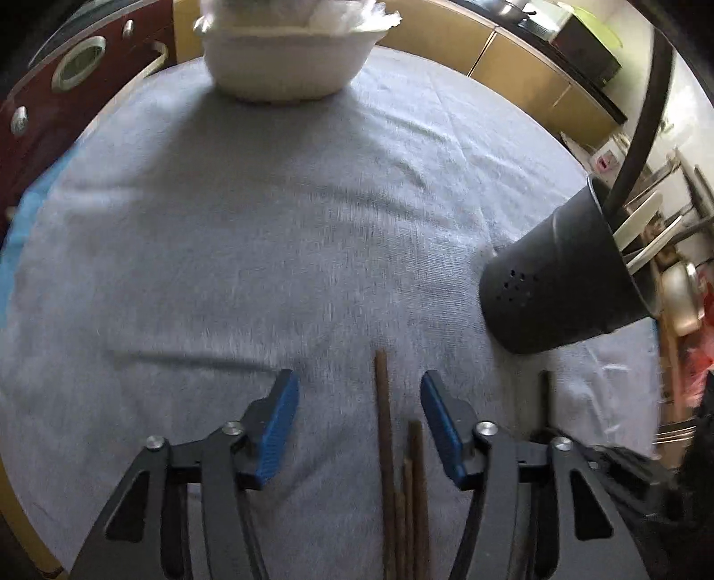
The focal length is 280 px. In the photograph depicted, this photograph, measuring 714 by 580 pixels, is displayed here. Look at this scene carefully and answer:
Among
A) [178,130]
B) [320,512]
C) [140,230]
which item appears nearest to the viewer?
[320,512]

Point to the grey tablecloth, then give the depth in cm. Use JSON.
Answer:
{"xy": [250, 232], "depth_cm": 14.7}

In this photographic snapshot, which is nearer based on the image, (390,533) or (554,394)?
(390,533)

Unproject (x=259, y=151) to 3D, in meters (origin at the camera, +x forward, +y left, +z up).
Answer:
(0.168, 0.071, 0.113)

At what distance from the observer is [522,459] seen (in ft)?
0.216

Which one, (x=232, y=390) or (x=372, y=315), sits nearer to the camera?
(x=232, y=390)

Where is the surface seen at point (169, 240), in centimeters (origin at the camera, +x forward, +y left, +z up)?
(13.3, 11.2, 4.0)

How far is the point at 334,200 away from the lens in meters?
0.167

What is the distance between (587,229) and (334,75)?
0.226 meters

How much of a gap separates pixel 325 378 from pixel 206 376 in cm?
6.0

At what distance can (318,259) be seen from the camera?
151 mm

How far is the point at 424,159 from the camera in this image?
8.01 inches

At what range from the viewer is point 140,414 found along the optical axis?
0.332ft

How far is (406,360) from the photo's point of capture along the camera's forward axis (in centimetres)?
14.5

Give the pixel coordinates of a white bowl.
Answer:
(286,63)

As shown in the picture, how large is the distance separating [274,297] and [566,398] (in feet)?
0.754

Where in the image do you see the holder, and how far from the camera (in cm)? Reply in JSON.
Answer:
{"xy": [562, 281], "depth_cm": 10.3}

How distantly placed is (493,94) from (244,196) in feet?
1.598

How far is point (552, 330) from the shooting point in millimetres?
125

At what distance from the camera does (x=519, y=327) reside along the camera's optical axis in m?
0.141
